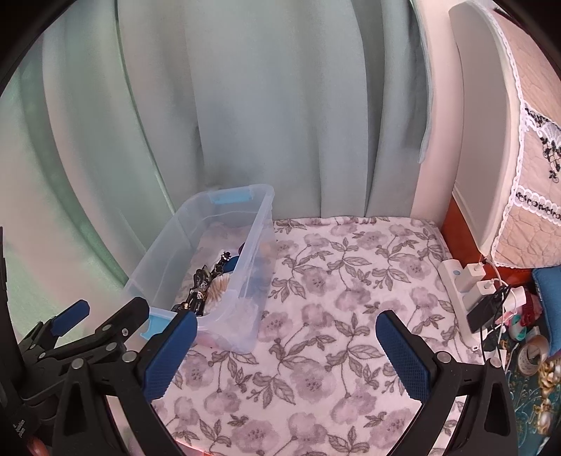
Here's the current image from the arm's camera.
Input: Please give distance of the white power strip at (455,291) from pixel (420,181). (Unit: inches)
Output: 10.8 in.
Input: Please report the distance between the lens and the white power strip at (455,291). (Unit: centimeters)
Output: 30.1 cm.
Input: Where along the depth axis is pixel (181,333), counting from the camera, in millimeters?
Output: 86 mm.
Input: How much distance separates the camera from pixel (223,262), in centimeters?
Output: 39.0 cm.
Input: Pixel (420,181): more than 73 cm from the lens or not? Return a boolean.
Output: False
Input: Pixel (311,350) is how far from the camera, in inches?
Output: 12.8 in.
